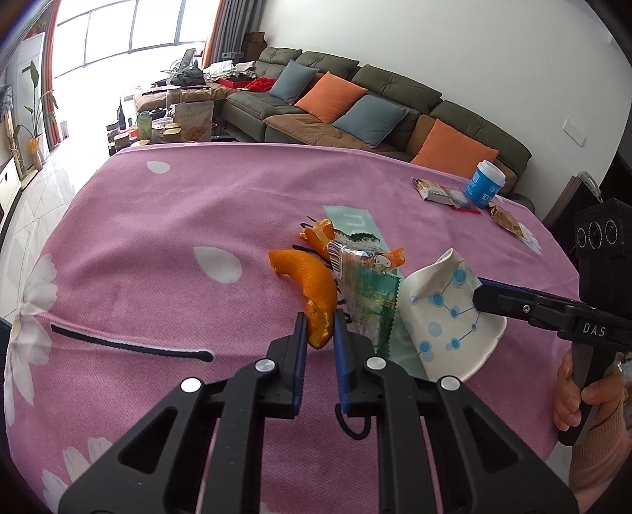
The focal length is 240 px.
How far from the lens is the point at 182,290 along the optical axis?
0.129 metres

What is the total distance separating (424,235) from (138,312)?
249 mm

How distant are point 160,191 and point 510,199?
150.1cm

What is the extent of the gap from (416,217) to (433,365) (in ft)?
0.566

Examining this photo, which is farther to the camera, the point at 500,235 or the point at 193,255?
the point at 500,235

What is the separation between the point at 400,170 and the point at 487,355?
0.275 meters

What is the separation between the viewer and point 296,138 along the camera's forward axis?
4.084 feet

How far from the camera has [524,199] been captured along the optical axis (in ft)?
3.428

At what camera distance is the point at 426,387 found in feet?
0.220

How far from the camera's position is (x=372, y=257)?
0.427ft

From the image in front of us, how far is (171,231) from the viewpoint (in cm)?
15.0

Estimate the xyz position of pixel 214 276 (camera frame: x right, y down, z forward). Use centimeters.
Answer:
(-6.6, 1.3, 14.3)

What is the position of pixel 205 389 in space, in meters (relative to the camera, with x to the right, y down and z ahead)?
(-0.036, 0.042, 0.062)

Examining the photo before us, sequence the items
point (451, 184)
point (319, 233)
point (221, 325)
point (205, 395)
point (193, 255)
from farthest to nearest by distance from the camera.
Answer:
1. point (451, 184)
2. point (319, 233)
3. point (193, 255)
4. point (221, 325)
5. point (205, 395)

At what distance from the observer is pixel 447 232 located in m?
0.247

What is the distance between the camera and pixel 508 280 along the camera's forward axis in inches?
8.89

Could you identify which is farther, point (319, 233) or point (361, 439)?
point (319, 233)

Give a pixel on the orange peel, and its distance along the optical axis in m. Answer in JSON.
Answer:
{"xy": [312, 288], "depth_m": 0.122}
